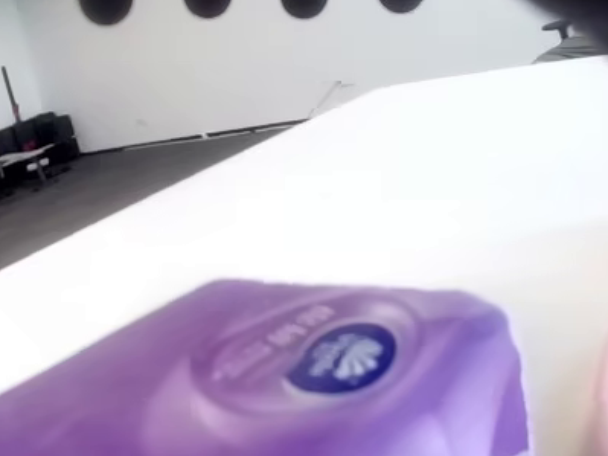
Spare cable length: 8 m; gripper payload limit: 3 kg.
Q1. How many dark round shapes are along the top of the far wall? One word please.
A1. Four

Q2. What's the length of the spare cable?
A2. 8 m

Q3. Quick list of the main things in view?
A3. Purple pack, white table, white wall, dark floor

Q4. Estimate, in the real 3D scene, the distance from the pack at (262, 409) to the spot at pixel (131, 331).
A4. It's about 6 centimetres.

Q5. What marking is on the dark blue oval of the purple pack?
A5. It has a pale, petal-like or shell-like emblem on it.

